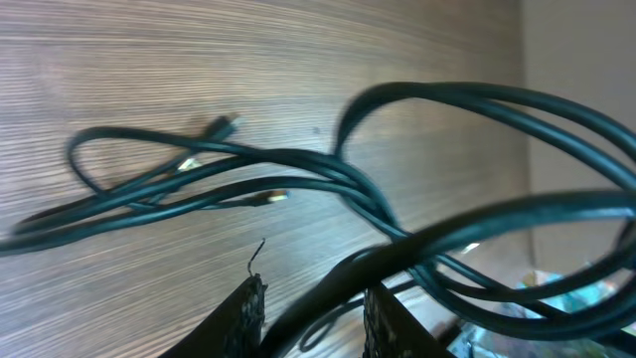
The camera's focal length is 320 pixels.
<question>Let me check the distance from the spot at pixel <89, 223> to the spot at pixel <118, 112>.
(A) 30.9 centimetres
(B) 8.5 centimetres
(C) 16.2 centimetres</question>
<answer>(B) 8.5 centimetres</answer>
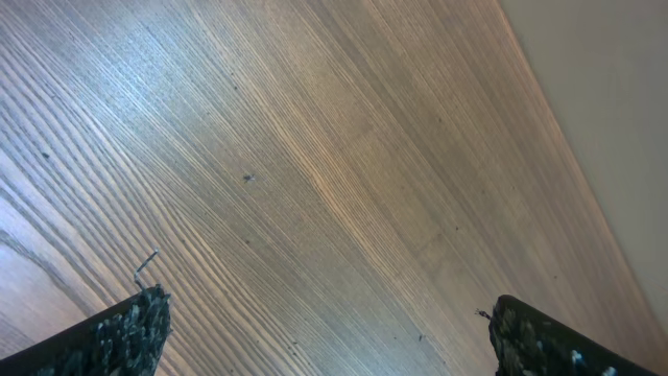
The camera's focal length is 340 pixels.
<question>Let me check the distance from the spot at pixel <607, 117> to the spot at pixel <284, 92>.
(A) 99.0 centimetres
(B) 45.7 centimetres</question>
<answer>(B) 45.7 centimetres</answer>
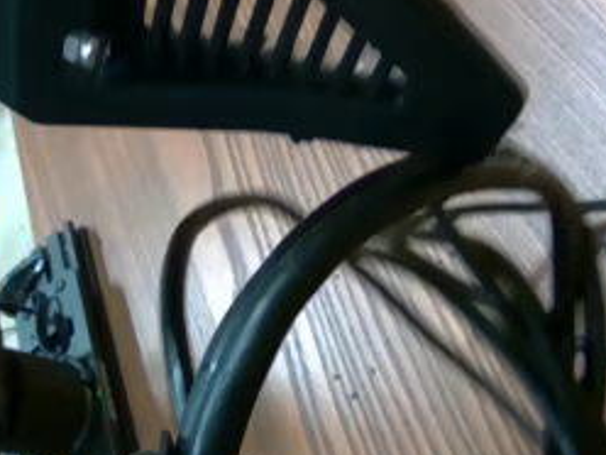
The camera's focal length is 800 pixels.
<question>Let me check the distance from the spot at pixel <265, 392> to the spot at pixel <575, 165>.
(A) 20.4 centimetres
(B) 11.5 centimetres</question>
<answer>(A) 20.4 centimetres</answer>
